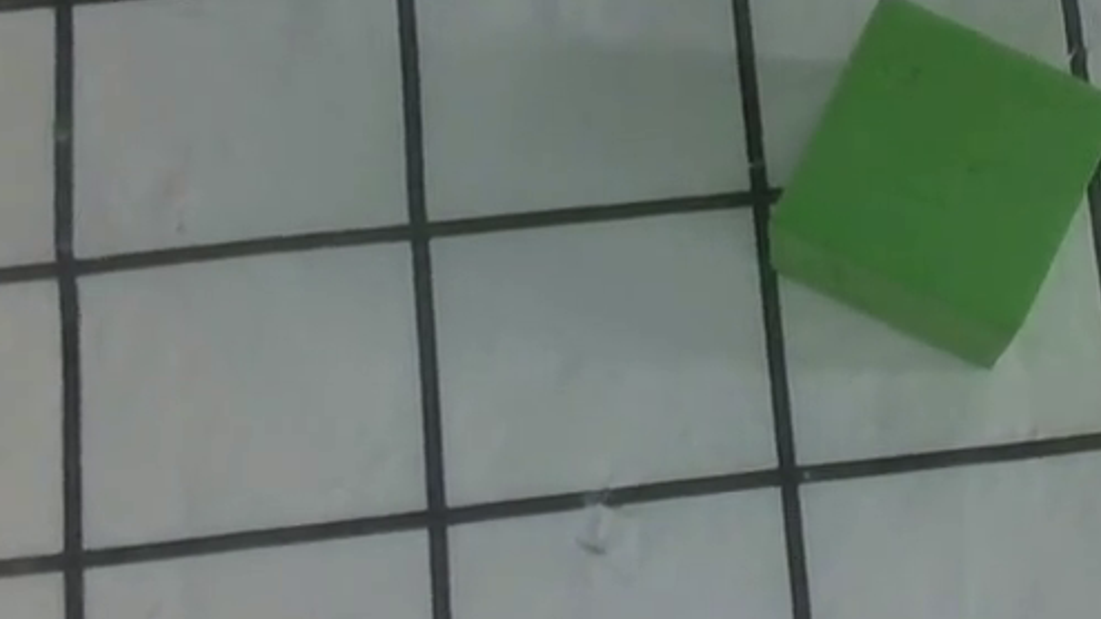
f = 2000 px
(1) Does a 2cm opening suffice to grasp the green cube @ <950, 163> across its width?
[1] No
[2] Yes
Solution: 1
(2) depth from camera for the green cube @ <950, 163>
[1] 15.4cm
[2] 41.9cm
[3] 9.3cm
[4] 25.4cm
Solution: 4
